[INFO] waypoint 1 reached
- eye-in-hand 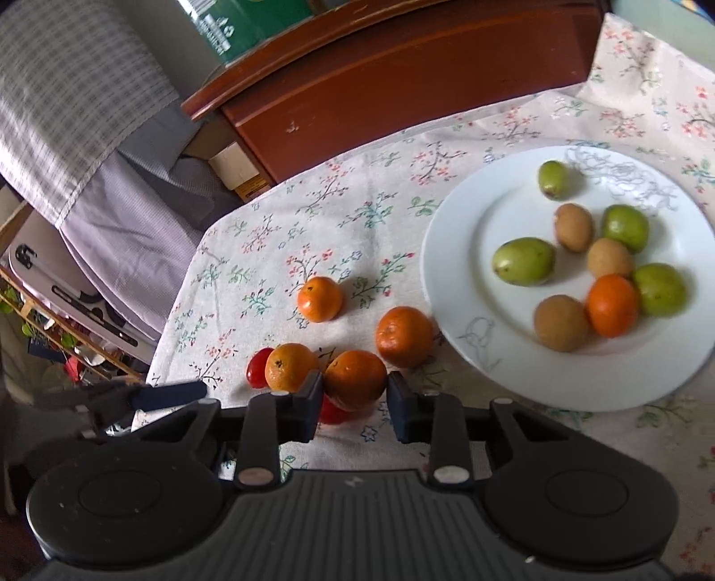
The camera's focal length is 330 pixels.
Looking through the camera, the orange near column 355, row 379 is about 13.3 cm away.
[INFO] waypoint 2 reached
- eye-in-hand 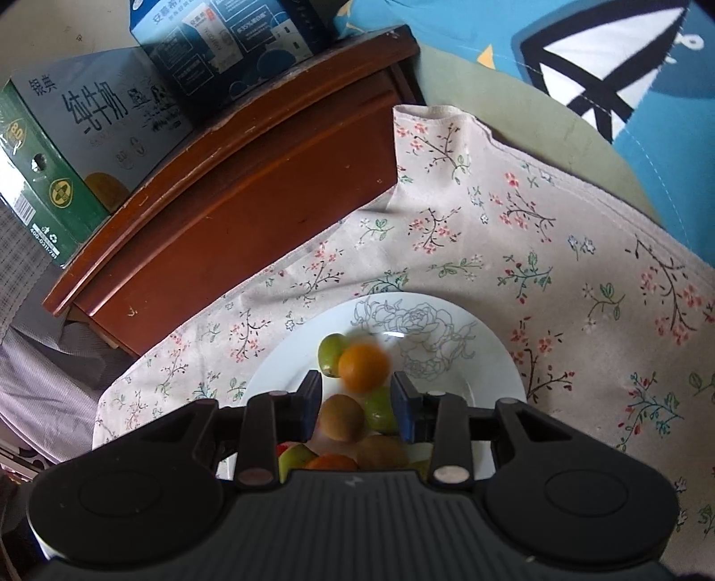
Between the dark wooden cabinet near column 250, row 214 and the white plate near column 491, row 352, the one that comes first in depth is the white plate.
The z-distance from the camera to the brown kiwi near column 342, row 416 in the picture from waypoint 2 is 18.9 cm.
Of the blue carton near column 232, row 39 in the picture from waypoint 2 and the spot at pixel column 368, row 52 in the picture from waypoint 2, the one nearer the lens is the spot at pixel column 368, row 52 in the picture from waypoint 2.
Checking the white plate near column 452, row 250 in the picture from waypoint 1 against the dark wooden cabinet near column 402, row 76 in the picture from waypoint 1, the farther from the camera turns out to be the dark wooden cabinet.
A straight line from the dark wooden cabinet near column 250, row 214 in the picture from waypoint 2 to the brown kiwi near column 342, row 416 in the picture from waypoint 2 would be 21.2 cm long.
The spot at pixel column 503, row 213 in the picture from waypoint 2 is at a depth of 22.0 cm.
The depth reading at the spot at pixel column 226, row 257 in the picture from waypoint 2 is 32.8 cm.
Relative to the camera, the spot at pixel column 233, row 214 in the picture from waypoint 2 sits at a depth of 29.9 cm.
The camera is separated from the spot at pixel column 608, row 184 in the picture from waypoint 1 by 17.7 cm.
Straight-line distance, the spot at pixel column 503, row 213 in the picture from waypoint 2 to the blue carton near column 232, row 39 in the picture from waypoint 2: 42.7 cm.
